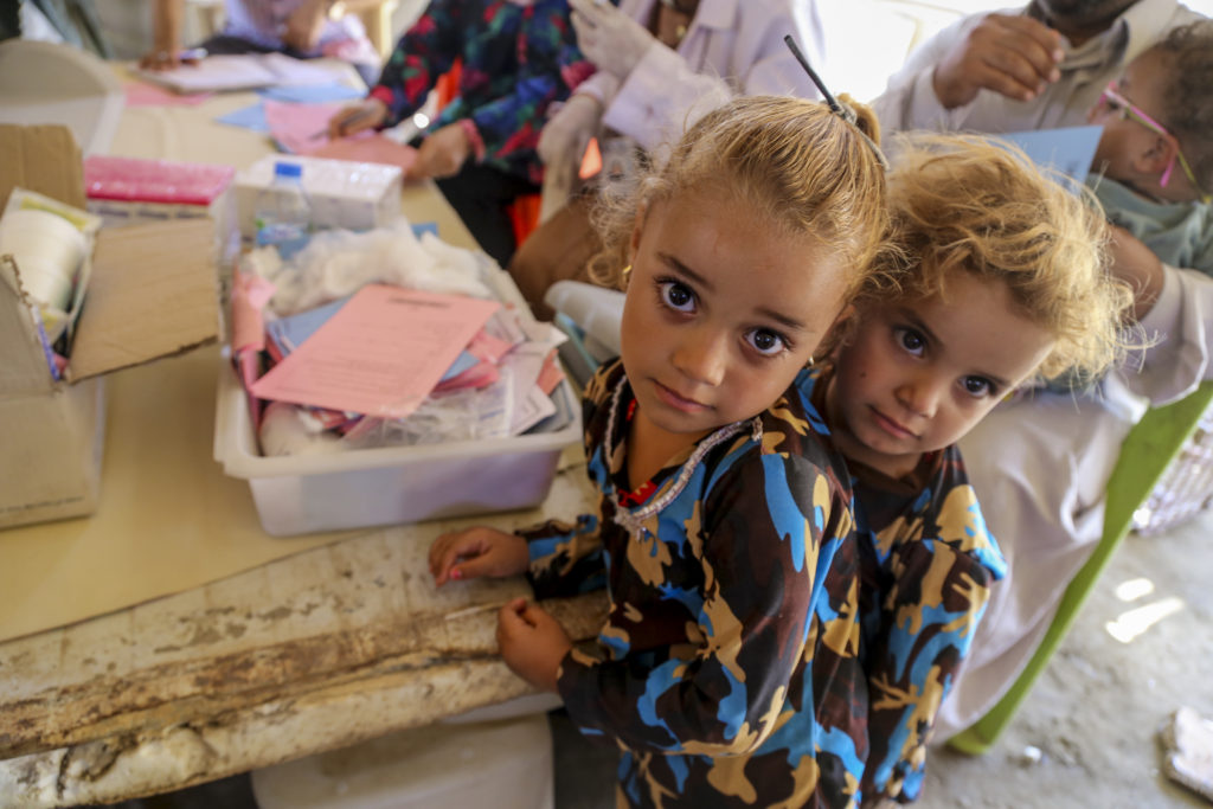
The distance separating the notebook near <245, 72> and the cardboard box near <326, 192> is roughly 23.7 inches.
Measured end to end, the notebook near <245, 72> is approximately 12.0 inches.
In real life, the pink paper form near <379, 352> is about 7.3 inches long.
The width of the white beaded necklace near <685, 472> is 3.8 inches.
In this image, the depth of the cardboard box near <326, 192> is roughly 34.5 inches.
